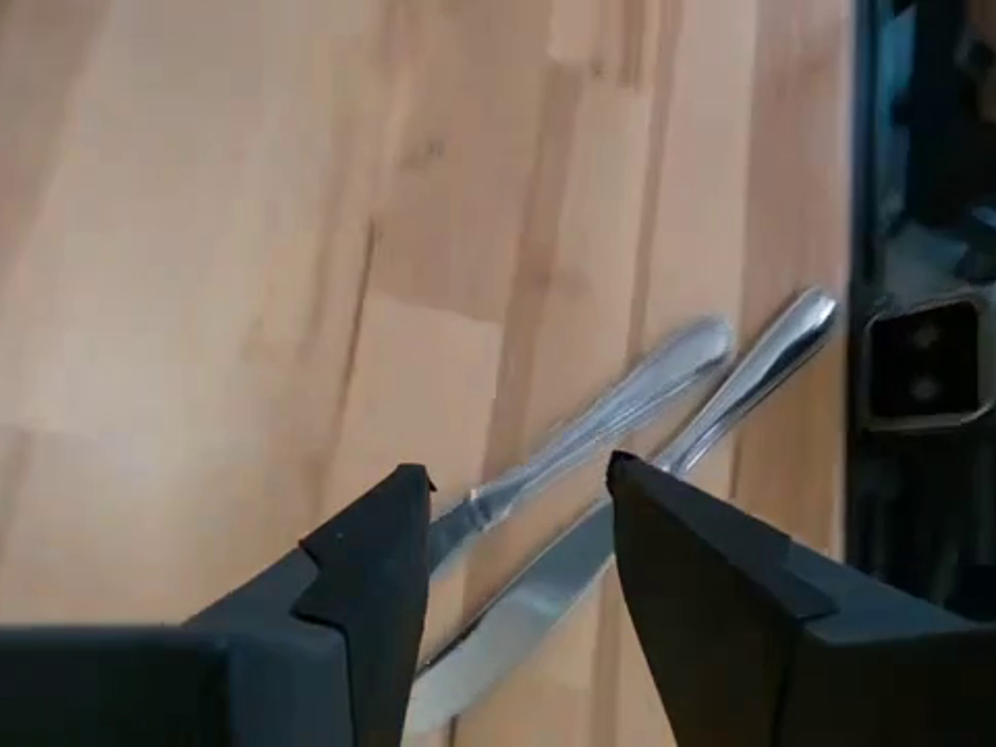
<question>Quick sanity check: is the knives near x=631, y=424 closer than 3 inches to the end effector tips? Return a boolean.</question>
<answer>false</answer>
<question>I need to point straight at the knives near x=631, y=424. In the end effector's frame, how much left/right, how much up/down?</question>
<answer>1.6 inches right / 1.2 inches down</answer>
